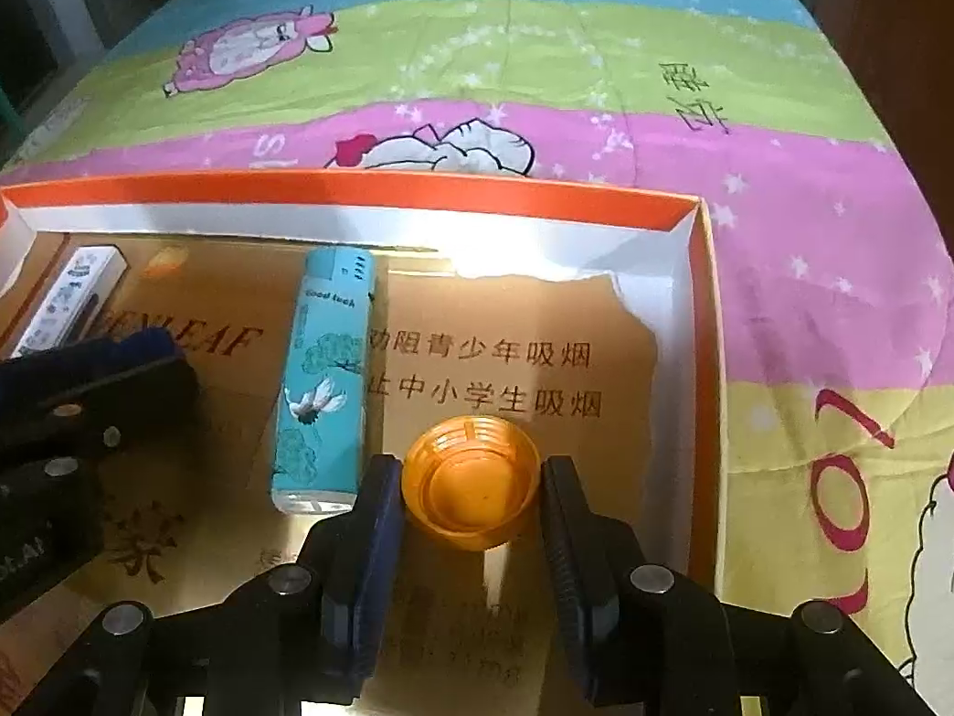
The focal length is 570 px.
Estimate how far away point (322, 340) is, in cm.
14.8
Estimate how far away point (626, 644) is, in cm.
7.0
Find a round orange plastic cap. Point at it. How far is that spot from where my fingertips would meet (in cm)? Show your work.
Where the fingertips would meet: pixel (480, 481), depth ≈ 12.9 cm
Round orange plastic cap: pixel (468, 481), depth ≈ 12.3 cm
Ahead = object depth - fingertip depth = 12.3 - 12.9 = -0.6 cm
Right of the fingertips ≈ -0.3 cm
Down from the fingertips ≈ -0.2 cm
Distance = sqrt(ahead^2 + right^2 + down^2) = sqrt((-0.6)^2 + (-0.3)^2 + (-0.2)^2) = 0.7 cm
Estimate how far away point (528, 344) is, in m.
0.16
